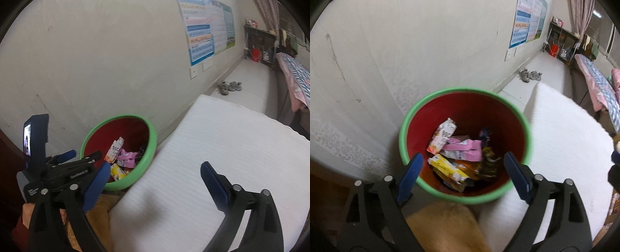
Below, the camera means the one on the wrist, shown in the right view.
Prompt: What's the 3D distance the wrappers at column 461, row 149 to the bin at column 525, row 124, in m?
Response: 0.16 m

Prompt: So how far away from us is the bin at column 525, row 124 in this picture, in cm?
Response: 21 cm

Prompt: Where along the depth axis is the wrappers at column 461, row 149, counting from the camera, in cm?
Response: 28 cm

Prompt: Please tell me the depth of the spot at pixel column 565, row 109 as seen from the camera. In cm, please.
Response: 28 cm

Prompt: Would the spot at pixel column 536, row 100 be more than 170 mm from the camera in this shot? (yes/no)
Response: yes

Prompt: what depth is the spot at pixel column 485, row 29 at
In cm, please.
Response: 37 cm

